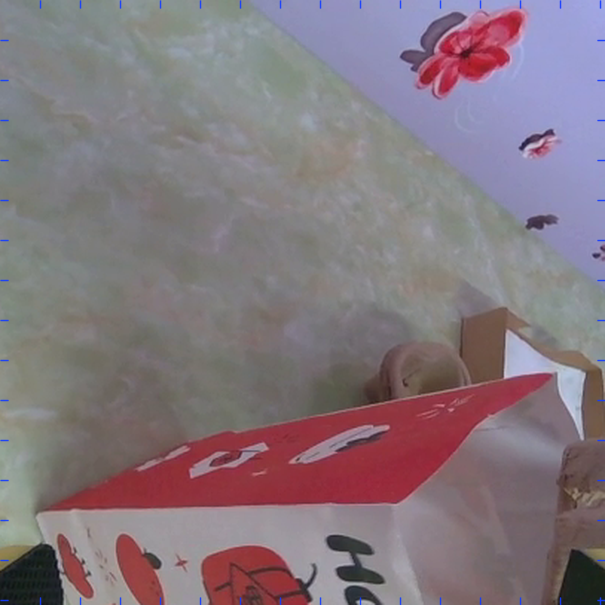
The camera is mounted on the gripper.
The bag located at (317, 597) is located eight centimetres from the end effector's fingertips.
